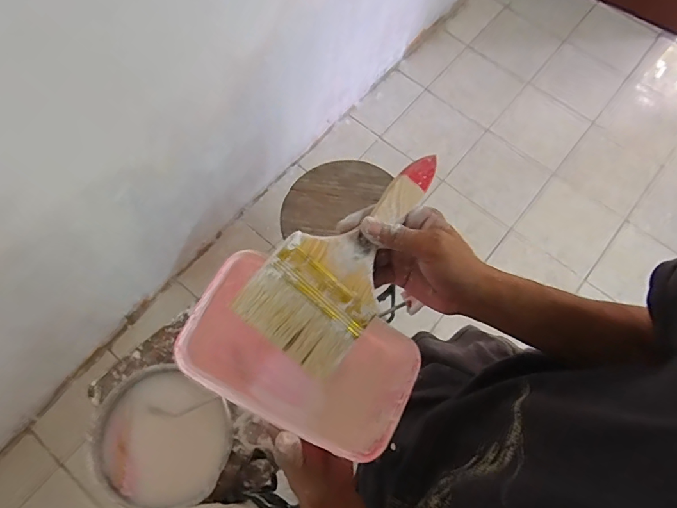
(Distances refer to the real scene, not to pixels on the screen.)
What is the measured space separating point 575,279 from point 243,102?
1176mm

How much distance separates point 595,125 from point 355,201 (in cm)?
113.3

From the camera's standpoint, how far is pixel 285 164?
1.532m

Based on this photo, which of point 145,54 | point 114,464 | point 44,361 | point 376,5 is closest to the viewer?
point 114,464

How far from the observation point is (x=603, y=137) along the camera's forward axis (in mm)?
1565

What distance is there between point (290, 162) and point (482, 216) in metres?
0.701

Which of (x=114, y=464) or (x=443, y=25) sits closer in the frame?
(x=114, y=464)

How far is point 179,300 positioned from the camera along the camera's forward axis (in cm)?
142.8

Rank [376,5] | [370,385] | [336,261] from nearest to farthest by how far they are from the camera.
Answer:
[336,261]
[370,385]
[376,5]

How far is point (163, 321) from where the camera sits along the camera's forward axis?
141.1 cm

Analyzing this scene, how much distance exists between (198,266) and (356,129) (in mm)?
761

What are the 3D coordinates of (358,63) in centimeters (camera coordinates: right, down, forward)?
(7.4, -68.2, 152.7)

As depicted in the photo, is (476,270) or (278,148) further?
(278,148)

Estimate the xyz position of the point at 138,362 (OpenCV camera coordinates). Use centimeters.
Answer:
(-31.7, 17.2, 68.2)

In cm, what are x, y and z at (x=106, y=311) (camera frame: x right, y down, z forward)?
(-69.1, 17.0, 128.6)

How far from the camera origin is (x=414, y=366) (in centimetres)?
35.6

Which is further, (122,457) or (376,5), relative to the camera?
(376,5)

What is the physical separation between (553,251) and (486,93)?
2.169 feet

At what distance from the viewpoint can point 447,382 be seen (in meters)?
0.462

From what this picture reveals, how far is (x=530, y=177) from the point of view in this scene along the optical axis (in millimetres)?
1582

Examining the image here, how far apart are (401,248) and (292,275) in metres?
0.088

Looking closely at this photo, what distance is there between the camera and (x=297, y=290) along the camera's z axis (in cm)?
33.0

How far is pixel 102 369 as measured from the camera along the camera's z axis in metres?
1.310
